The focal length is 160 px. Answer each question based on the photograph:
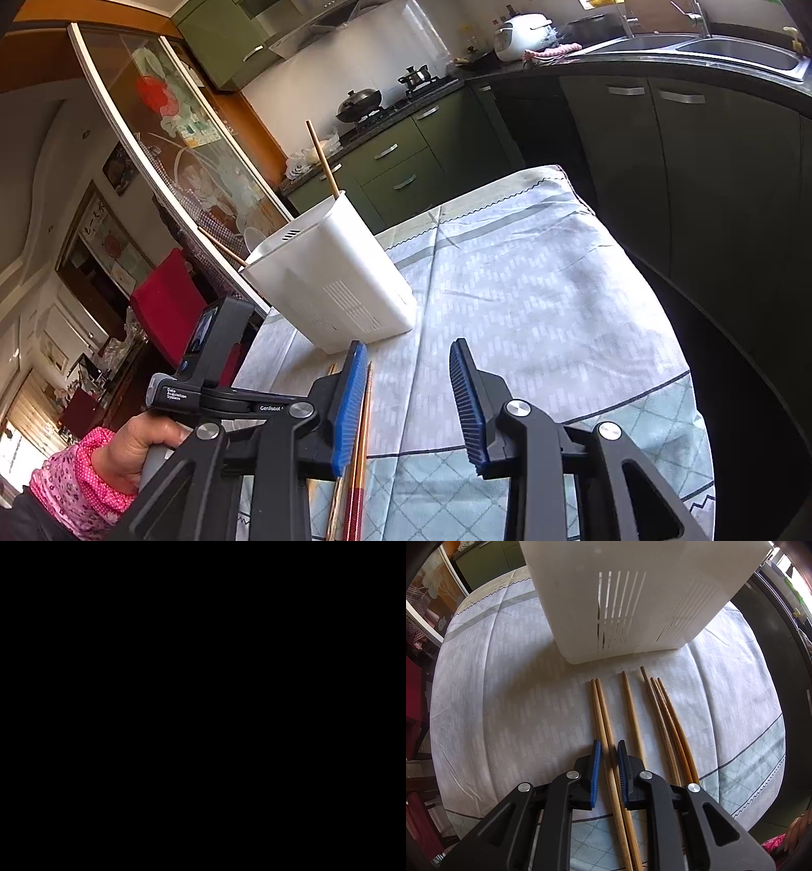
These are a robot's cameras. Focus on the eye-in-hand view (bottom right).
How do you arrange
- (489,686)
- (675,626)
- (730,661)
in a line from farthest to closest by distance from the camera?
(730,661) → (489,686) → (675,626)

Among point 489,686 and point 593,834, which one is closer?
point 593,834

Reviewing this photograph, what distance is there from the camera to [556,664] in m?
0.142

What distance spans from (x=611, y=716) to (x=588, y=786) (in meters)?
0.072

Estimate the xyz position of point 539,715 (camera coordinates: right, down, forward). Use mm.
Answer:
(-62, 7, 131)

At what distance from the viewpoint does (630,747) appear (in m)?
0.131

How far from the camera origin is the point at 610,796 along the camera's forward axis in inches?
4.71

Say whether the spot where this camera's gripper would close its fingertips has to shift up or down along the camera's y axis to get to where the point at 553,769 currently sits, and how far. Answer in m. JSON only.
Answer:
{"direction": "down", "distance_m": 0.019}

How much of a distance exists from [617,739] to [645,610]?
0.102m

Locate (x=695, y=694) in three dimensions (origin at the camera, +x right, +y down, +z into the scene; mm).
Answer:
(92, -13, 146)

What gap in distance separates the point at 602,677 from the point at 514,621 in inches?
5.50

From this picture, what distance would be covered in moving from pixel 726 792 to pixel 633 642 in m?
0.197

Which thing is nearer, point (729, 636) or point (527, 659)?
point (527, 659)

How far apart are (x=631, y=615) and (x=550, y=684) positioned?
0.093 metres

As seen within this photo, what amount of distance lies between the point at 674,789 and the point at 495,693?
17.4 cm

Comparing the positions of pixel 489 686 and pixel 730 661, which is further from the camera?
pixel 730 661

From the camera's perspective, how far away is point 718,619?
0.588 feet

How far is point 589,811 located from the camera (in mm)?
116

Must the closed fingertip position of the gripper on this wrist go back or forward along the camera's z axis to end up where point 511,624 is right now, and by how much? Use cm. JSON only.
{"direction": "forward", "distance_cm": 2.0}

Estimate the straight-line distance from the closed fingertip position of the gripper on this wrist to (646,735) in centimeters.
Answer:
3.6

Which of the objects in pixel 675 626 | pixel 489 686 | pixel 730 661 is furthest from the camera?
pixel 730 661

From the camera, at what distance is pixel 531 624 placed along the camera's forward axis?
0.151 meters

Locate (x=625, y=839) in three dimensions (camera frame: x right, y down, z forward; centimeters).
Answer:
(1.7, 12.6, 10.9)

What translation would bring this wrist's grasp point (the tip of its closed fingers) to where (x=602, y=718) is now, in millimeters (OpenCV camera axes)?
(-5, -26, 2)

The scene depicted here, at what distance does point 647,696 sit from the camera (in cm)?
14.1

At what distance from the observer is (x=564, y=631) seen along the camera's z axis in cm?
9.0

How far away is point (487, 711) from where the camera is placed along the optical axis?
12.7 centimetres
